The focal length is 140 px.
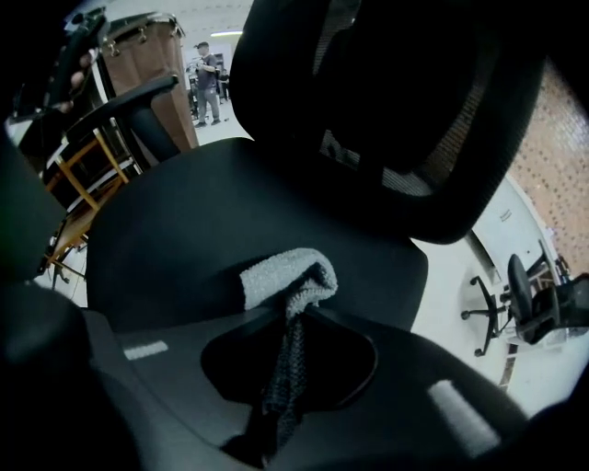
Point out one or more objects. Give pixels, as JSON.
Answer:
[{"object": "chair seat", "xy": [184, 230]}, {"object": "cloth", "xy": [281, 276]}]

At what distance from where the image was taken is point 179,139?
0.481 m

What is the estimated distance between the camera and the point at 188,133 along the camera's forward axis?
510mm
